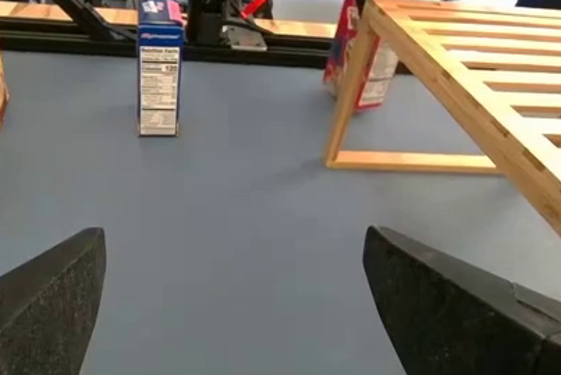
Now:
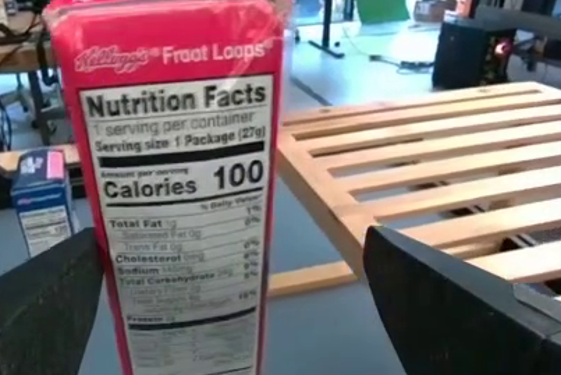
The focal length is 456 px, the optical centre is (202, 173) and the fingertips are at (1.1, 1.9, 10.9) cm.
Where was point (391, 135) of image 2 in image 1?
[502, 32]
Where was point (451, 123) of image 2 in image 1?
[560, 33]
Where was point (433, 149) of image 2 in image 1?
[541, 49]
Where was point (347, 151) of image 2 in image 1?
[459, 38]
